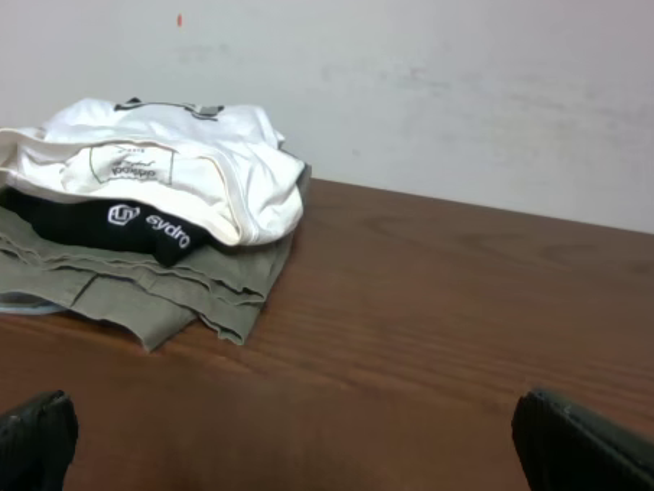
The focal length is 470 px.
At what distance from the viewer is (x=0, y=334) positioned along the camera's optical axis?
0.986 feet

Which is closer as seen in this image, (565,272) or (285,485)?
(285,485)

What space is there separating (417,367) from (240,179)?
0.19 m

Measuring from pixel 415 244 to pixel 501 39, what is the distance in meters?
0.25

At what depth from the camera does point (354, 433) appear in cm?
28.8

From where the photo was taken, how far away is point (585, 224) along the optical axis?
2.081ft

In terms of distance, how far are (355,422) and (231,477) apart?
3.34 inches

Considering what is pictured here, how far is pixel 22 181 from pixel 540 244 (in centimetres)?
52.4

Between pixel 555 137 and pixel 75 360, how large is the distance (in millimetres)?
560

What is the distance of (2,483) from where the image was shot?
69mm

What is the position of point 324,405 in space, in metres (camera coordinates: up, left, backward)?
(-0.103, 0.002, -0.303)

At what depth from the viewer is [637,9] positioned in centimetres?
51.0

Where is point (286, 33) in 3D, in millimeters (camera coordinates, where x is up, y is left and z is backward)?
(241, 47, -532)

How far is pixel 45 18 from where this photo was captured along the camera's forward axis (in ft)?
1.75

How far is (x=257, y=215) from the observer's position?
366mm

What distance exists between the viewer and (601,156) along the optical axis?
58.8cm

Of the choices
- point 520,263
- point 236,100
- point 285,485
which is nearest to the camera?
point 285,485

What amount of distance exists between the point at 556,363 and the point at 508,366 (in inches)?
1.71

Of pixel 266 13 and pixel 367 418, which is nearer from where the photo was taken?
pixel 367 418

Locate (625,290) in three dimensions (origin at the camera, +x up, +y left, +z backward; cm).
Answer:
(-4.7, -30.8, -50.1)

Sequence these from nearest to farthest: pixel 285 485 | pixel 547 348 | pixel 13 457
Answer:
pixel 13 457, pixel 285 485, pixel 547 348

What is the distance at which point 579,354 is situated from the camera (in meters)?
0.40

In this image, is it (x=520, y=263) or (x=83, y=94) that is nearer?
(x=520, y=263)
